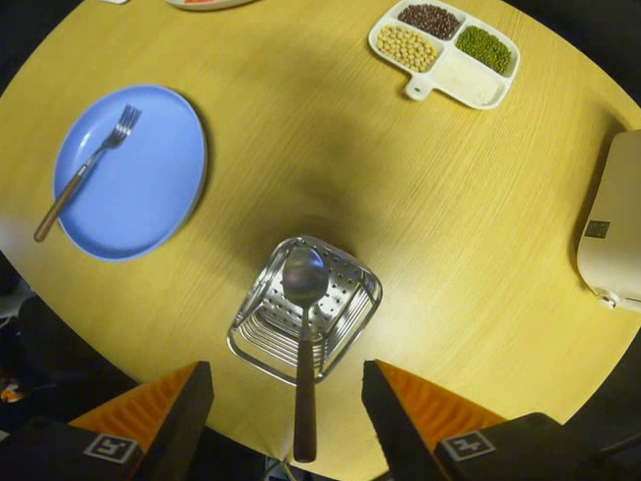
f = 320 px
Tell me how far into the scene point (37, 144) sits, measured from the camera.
30.3 cm.
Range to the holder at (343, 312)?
28.3 cm.
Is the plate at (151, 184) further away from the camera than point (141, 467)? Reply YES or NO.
YES.
